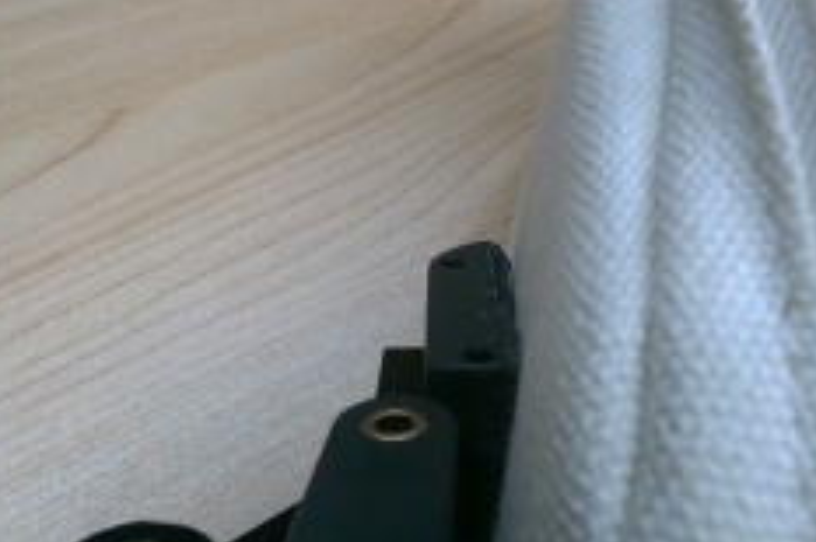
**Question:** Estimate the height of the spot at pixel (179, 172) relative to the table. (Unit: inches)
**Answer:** approximately 0.0in

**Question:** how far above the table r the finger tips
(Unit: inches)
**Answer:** approximately 1.9in

